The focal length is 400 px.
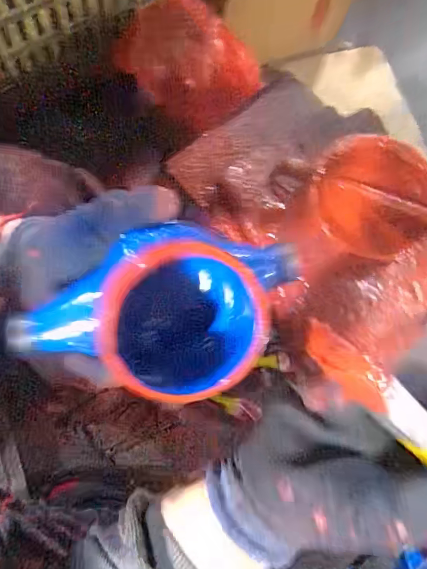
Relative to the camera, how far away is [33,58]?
0.624m

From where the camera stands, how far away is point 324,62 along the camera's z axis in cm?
104.3

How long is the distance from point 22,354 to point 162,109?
2.131 feet

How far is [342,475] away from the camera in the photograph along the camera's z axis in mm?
232

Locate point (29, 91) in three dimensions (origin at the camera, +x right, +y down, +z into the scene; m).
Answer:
(-0.355, -0.365, 0.682)

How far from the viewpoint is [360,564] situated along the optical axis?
2.120 ft

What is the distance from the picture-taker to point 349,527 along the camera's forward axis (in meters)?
0.213

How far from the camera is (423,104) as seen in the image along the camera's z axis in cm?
118.0

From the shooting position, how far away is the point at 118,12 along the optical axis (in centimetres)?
62.6

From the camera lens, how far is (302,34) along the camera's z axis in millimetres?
1058

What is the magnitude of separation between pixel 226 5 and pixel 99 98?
392mm

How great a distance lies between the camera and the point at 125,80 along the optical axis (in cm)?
68.8

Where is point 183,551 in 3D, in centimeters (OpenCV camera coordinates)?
(-2.5, 16.9, 26.4)

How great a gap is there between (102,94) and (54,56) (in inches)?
4.16

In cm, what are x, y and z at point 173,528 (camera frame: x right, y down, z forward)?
(-3.2, 16.0, 27.0)

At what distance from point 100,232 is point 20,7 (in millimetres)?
549
